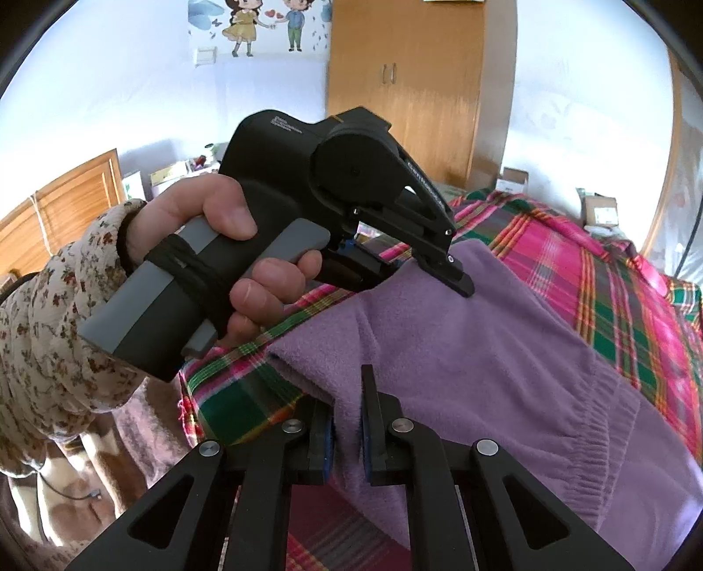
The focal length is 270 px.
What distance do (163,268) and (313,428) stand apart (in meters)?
0.085

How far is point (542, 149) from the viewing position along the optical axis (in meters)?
1.067

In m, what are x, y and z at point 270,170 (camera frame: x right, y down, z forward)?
(-0.036, -0.061, 0.112)

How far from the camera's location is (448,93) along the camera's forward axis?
80.6 centimetres

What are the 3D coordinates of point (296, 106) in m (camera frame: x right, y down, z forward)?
(-0.283, -1.059, 1.170)

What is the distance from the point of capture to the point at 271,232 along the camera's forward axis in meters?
0.120

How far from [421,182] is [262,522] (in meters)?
0.150

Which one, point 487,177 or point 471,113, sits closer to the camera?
point 471,113

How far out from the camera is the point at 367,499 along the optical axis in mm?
102

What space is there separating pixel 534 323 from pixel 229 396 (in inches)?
9.51

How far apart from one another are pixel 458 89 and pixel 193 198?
1.166m

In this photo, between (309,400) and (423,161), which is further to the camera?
(423,161)

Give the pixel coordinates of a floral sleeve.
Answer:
(53,316)

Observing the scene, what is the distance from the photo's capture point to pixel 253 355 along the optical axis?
0.190m

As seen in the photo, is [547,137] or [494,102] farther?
[547,137]

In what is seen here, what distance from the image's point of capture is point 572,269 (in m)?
0.311

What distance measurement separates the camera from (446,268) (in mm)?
190

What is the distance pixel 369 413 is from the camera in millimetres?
86
